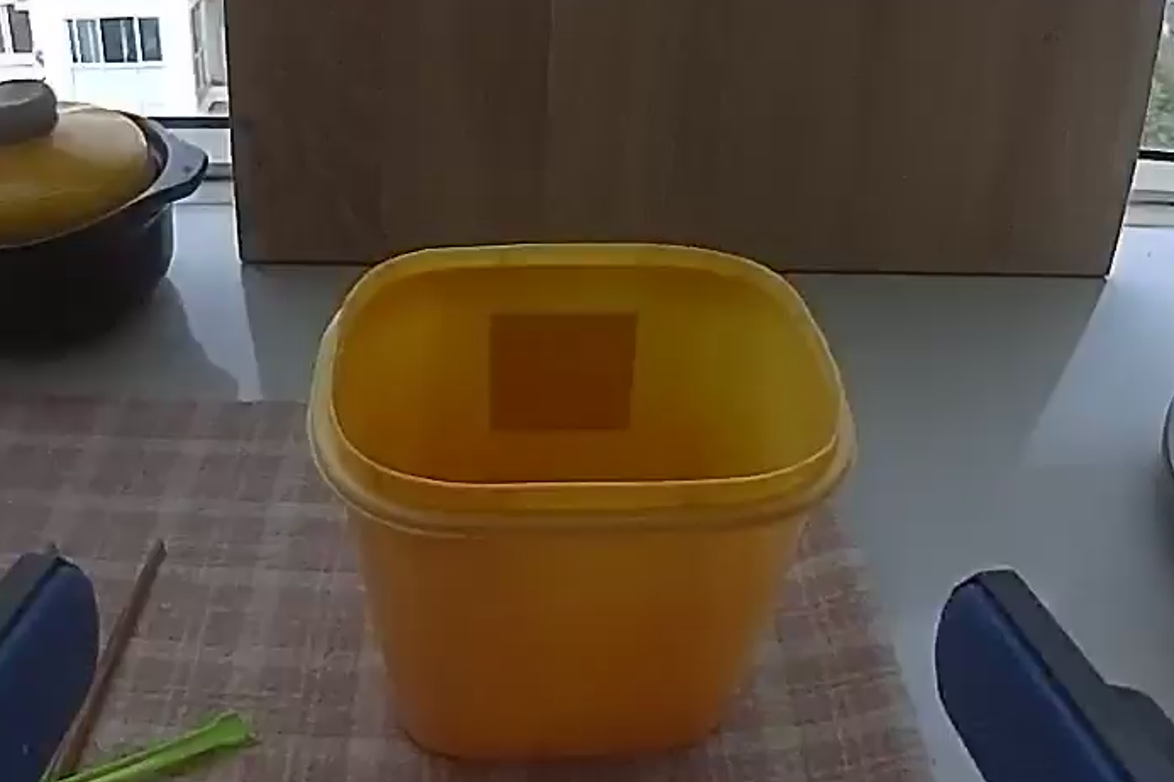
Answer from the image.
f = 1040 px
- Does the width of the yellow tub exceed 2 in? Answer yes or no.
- yes
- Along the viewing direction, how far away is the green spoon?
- 12.1 in
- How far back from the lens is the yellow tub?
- 9.5 in
